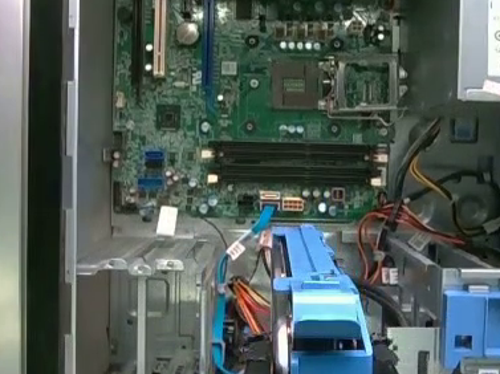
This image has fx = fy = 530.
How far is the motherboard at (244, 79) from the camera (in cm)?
46.0
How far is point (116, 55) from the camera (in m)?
0.458
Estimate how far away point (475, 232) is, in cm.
46.7
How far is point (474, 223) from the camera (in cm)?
47.6
